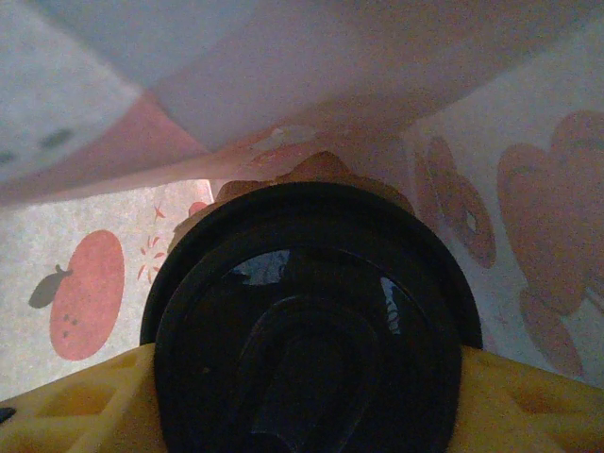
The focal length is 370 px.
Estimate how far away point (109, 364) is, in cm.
8.0
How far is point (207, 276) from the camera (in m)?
0.078
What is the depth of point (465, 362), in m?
0.080
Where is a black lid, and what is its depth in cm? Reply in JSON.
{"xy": [317, 313], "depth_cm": 7.6}
